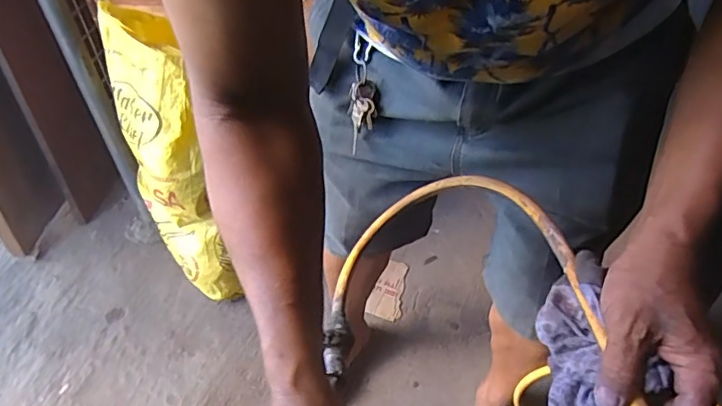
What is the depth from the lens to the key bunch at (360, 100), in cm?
65.6
